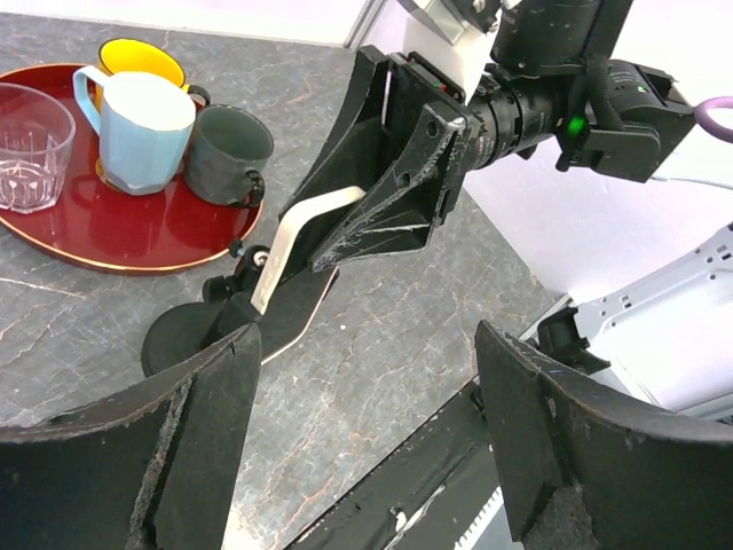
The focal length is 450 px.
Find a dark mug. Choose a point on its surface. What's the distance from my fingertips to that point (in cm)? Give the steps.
Where the fingertips would meet: pixel (367, 332), depth ≈ 14.9 cm
Dark mug: pixel (222, 182), depth ≈ 51.7 cm
Forward = object depth - fingertip depth = 51.7 - 14.9 = 36.8 cm
Right of the fingertips ≈ -17.2 cm
Down from the fingertips ≈ -12.7 cm
Distance = √(forward² + right² + down²) = √(36.8² + (-17.2)² + (-12.7)²) = 42.6 cm
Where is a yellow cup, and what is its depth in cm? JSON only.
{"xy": [120, 54], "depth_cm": 49.4}
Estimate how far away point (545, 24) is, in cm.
24.6
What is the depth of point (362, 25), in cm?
98.8
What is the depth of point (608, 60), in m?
0.275
